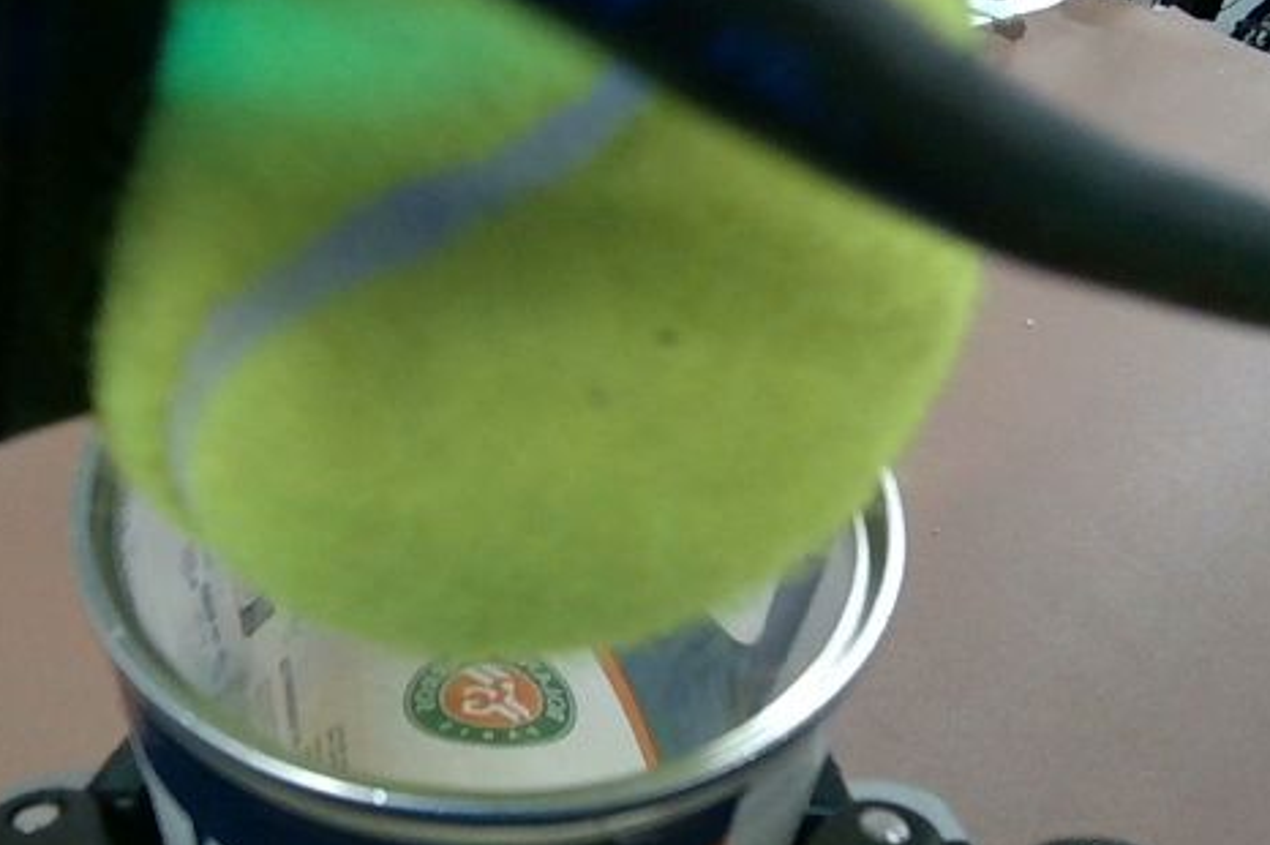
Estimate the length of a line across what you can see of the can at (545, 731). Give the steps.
Real span ≈ 6.6 cm
Opposite edges: (131, 717), (825, 741)
Apparent span = √((825 - 131)² + (741 - 717)²) = 694 px
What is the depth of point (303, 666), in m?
0.156
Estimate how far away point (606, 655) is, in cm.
16.6
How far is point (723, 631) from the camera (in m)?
0.148
